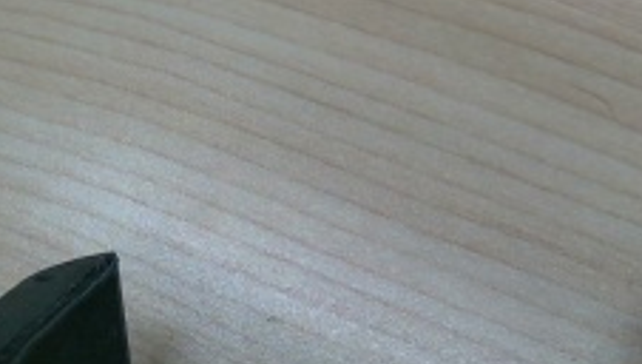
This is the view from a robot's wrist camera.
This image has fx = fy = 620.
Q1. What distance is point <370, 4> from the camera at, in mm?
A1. 130 millimeters.

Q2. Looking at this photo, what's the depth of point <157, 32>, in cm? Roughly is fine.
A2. 13 centimeters.

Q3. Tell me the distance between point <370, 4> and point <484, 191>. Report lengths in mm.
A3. 48 millimeters.

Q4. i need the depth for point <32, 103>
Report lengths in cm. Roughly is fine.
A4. 12 centimeters.

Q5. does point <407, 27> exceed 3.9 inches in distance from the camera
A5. Yes.

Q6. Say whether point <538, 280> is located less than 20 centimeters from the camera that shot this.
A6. Yes.

